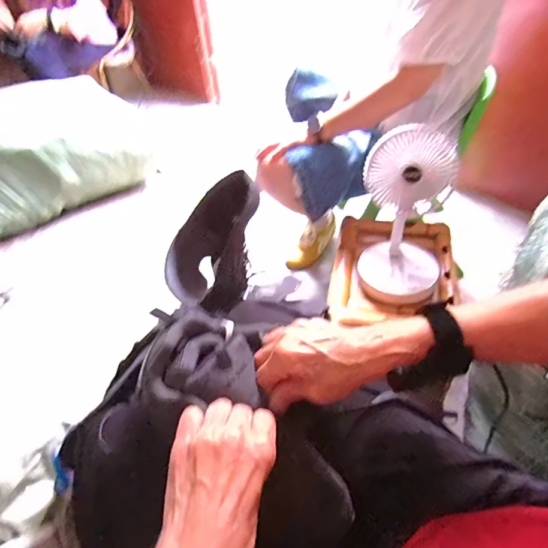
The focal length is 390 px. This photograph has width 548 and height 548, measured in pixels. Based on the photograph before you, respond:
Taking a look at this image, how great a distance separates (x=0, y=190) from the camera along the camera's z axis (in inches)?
55.25

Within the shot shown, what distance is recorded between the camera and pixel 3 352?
3.705ft

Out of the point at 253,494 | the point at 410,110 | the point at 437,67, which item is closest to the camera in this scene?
the point at 253,494

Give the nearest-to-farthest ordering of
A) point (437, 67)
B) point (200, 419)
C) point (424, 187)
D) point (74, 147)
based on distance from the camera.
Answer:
point (200, 419), point (424, 187), point (437, 67), point (74, 147)

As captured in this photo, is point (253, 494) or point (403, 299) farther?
point (403, 299)

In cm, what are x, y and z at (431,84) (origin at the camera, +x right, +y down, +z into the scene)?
(34.8, -41.9, 85.7)

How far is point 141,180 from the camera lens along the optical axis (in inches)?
68.51

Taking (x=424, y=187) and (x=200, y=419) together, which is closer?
(x=200, y=419)

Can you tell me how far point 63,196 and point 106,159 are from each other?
22.2 cm

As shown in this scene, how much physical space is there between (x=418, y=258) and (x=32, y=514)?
3.003 feet

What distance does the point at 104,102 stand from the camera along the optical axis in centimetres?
180.4

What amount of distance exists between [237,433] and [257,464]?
0.082ft

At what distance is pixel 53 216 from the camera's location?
153.7 centimetres

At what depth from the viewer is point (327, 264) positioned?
1.287 metres

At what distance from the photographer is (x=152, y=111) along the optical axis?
2.168 m

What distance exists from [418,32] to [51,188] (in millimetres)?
1350

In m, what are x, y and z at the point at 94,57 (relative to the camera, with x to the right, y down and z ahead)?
(-0.970, -1.171, 2.097)

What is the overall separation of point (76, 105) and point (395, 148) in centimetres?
145.2

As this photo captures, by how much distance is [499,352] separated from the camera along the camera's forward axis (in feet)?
0.992

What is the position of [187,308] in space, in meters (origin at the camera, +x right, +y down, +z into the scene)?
(-0.126, 0.050, 0.568)

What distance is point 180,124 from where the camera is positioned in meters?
2.365

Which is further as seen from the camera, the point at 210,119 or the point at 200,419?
the point at 210,119

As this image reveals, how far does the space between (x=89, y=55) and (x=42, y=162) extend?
1014 mm
